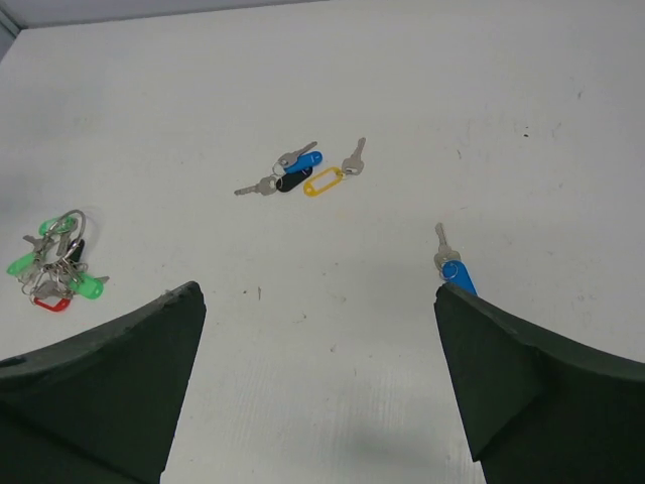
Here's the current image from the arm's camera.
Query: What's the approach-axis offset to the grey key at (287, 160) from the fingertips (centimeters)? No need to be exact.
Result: 30 centimeters
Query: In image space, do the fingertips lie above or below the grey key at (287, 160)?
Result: Below
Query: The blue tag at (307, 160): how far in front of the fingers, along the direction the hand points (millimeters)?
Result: 291 millimeters
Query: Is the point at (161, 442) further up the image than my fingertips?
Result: No
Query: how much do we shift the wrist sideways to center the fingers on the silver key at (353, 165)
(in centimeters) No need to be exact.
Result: Right: 3 centimeters
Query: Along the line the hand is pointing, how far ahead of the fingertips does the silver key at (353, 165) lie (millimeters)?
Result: 277 millimeters
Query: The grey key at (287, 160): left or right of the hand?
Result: Left
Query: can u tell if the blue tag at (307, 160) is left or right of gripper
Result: Left
